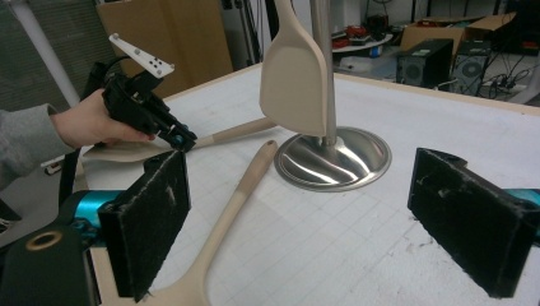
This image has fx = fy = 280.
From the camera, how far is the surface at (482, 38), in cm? 205.4 centimetres or so.
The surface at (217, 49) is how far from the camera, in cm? About 201.3 centimetres.
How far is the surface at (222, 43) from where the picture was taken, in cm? Estimated at 202.4 centimetres.
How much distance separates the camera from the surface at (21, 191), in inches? The surface at (21, 191) sits about 67.4 inches away.
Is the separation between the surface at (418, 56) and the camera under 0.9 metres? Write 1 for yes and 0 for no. 0
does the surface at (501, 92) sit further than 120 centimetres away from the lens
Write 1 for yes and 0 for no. 1
